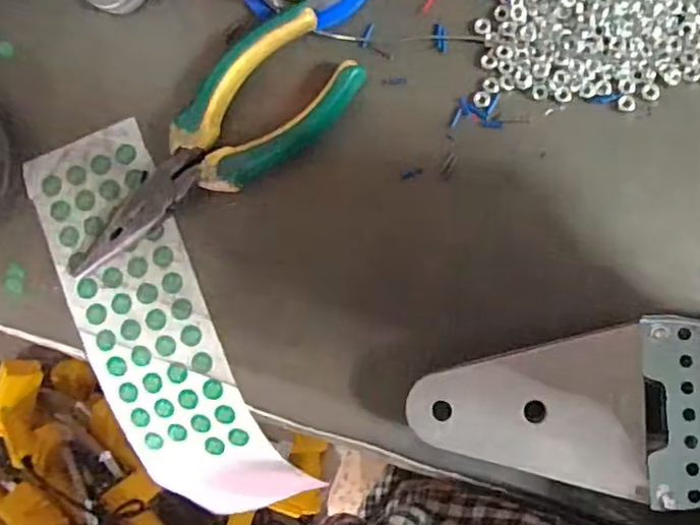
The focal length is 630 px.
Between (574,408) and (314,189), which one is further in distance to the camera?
(314,189)

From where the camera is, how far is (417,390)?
25.2 cm

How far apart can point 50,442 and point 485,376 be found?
101.0cm

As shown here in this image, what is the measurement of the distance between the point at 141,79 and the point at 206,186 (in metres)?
0.067

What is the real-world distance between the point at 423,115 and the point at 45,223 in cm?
18.1

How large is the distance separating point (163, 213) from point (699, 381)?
0.233 metres

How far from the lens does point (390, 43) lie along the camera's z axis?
28.3 cm

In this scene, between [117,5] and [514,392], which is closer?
[514,392]

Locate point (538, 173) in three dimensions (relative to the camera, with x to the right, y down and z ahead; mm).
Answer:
(82, -39, 265)

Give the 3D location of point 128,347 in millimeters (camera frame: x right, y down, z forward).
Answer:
(-100, 39, 308)

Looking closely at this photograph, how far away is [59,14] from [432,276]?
0.217m

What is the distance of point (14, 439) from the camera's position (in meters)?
1.039

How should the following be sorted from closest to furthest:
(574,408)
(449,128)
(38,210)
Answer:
1. (574,408)
2. (449,128)
3. (38,210)

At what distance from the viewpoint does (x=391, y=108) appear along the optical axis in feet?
0.922

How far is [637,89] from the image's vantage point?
254mm

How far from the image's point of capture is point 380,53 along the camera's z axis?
28.4 cm

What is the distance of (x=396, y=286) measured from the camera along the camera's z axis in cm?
27.8

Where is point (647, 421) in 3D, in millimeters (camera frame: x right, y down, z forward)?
(112, 60, 226)

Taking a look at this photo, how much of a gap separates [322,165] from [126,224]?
9.2cm

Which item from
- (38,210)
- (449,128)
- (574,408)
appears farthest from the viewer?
(38,210)

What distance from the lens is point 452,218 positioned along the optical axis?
0.900ft

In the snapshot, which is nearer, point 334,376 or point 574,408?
point 574,408

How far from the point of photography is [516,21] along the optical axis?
265 mm
